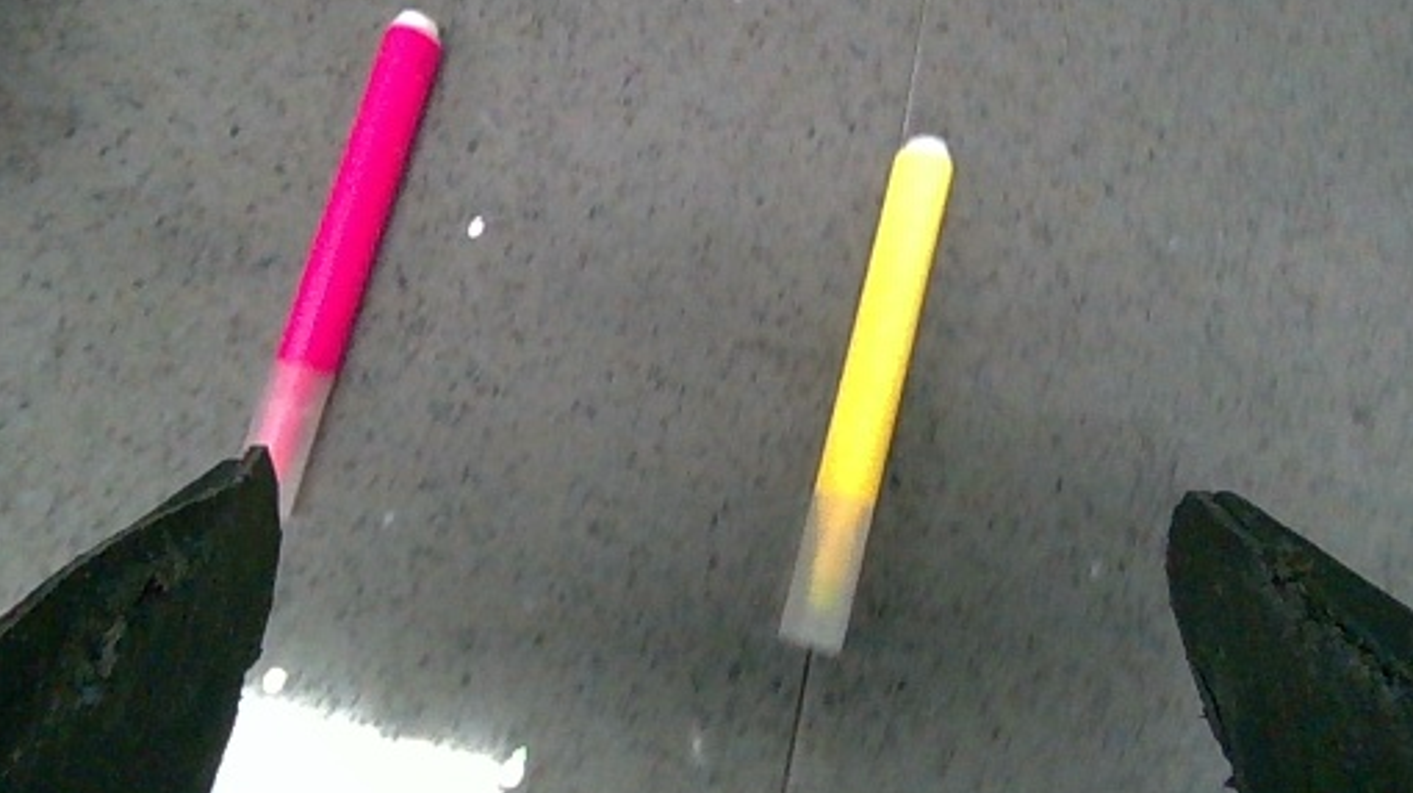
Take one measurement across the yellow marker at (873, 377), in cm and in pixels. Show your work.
Real size: about 13.2 cm
Opposite edges: (808, 645), (932, 136)
Apparent size = sqrt((932 - 808)^2 + (645 - 136)^2) = 524 px
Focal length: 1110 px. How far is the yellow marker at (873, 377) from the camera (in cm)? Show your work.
Distance from the camera = focal length * real size / apparent size = 1110 * 13.2 / 524 = 28.0 cm
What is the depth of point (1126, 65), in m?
0.313
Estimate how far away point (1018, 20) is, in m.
0.314
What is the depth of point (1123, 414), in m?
0.285
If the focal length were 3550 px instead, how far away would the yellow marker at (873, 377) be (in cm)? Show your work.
Distance from the camera = focal length * real size / apparent size = 3550 * 13.2 / 524 = 89.4 cm
